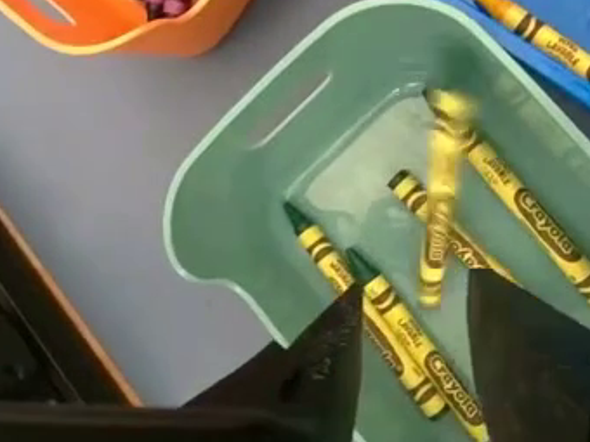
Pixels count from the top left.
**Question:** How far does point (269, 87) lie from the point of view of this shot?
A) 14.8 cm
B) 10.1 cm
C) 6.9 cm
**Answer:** A) 14.8 cm

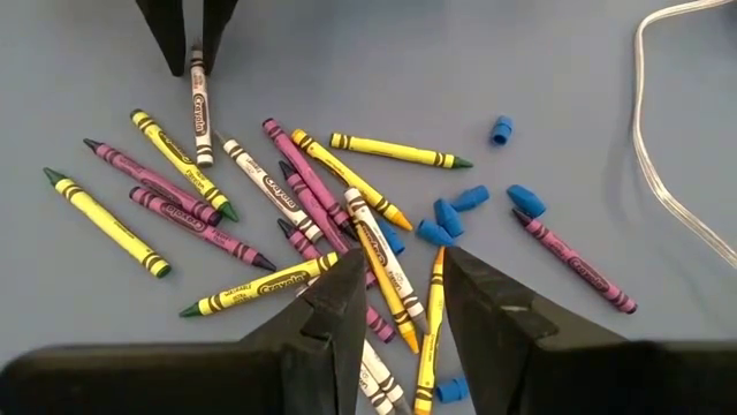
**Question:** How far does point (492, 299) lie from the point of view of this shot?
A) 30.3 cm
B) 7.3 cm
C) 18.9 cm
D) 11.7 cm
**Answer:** B) 7.3 cm

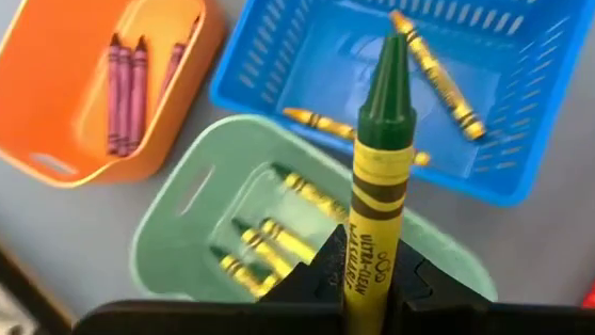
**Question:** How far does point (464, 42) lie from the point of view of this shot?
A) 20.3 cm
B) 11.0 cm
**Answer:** A) 20.3 cm

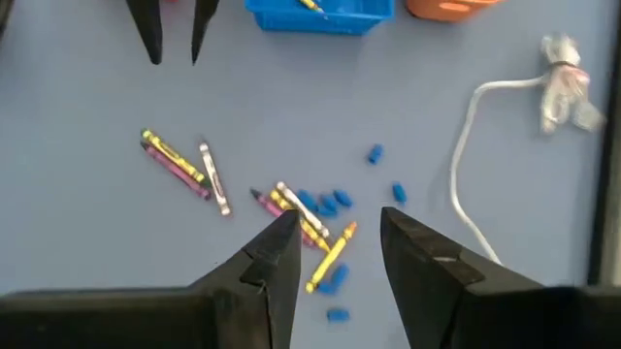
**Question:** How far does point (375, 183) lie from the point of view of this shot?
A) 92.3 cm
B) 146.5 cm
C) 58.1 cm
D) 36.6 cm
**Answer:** D) 36.6 cm

